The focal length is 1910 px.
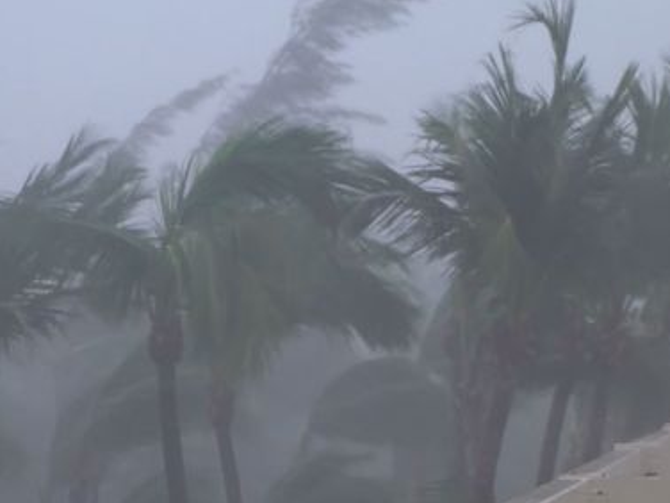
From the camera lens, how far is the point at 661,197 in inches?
799

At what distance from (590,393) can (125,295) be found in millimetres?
7847

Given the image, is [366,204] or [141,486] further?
[141,486]

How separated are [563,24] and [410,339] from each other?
14.4 feet

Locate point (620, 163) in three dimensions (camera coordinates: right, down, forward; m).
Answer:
(2.92, -0.90, 19.40)

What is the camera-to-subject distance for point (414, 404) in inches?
983

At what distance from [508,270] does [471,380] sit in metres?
3.24

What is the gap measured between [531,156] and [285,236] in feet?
8.22

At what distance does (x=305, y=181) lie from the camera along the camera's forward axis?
1835 centimetres

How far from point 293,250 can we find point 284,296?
52 centimetres

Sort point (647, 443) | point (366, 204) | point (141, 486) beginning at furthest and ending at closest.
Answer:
point (141, 486) > point (366, 204) > point (647, 443)

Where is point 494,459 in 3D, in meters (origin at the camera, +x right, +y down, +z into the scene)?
(1.53, 1.99, 18.28)

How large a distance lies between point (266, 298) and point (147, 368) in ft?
16.1

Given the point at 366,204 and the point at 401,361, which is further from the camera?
the point at 401,361

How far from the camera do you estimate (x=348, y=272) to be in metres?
19.6

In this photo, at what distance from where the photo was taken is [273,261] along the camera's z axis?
59.9 feet

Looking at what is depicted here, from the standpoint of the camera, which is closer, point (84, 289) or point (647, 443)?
point (647, 443)

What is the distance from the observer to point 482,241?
18327mm

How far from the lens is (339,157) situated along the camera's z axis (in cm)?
1852

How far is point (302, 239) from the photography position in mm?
18679

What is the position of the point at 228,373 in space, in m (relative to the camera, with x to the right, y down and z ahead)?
(-0.99, 1.14, 17.79)

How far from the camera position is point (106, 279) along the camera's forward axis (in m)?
17.9

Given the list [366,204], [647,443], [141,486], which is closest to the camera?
[647,443]
